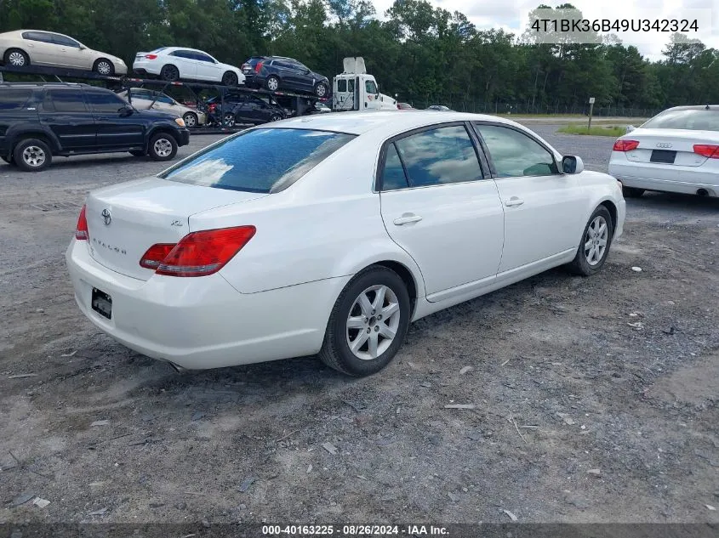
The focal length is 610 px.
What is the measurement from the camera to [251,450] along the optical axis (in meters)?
3.07

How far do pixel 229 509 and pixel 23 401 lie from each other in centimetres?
166

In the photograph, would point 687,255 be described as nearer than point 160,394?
No

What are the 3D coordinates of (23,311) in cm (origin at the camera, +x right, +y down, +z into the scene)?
(-269, 34, 491)

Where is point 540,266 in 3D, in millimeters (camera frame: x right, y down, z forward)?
(1514, -21, 5133)

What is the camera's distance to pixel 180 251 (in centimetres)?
305

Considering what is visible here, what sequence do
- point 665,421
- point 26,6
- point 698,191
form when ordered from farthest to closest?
point 26,6, point 698,191, point 665,421

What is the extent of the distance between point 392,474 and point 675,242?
19.8ft

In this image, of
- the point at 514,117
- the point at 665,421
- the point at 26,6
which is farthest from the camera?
the point at 514,117

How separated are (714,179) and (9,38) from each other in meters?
17.9

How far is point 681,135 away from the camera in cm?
889

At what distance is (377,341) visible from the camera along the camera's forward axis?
12.6 ft

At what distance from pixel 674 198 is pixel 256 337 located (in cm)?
969

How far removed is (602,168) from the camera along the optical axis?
47.2 ft

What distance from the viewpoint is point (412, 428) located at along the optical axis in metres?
3.27

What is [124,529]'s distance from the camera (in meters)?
2.51

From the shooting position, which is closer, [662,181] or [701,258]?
[701,258]

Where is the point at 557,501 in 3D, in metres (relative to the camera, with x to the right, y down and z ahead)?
(0.87, 1.03, 2.70)

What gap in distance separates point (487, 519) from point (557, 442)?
76cm

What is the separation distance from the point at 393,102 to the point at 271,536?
2982cm

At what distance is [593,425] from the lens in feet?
10.9

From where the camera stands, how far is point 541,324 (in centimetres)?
477

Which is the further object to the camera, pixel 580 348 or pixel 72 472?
pixel 580 348
